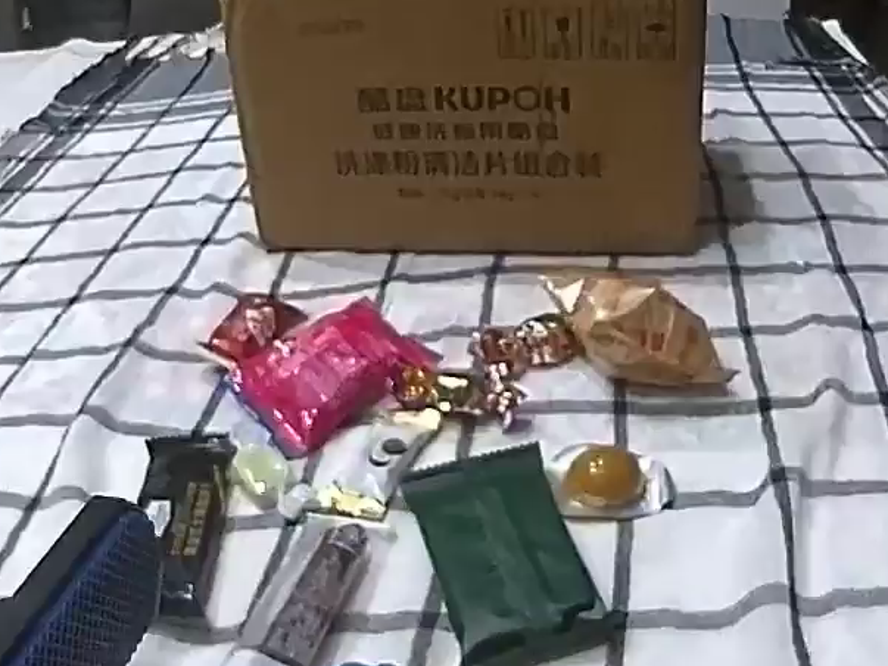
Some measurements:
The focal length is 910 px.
Which is the more compact object in reality, the cardboard box located at (433, 86) or the green packet located at (516, 584)?
Answer:
the green packet
Reply with right or left: which side of the pink packet located at (336, 364) is the green packet located at (516, 584) on in the image?
Answer:
right
What is the depth of the green packet located at (516, 584) relative to the cardboard box located at (433, 86), as seen from the camera: farther or closer?
Answer:
closer
Considering only the vertical axis of the image, is the green packet located at (516, 584) down or up from the pink packet located at (336, 364)?
Answer:
down
where is the cardboard box located at (433, 86) relative to the pink packet located at (336, 364) in camera left/right, up/down, forward/back terms? (Unit: mm)
Answer:
right: 33 millimeters, up: 123 millimeters, forward: 62 millimeters
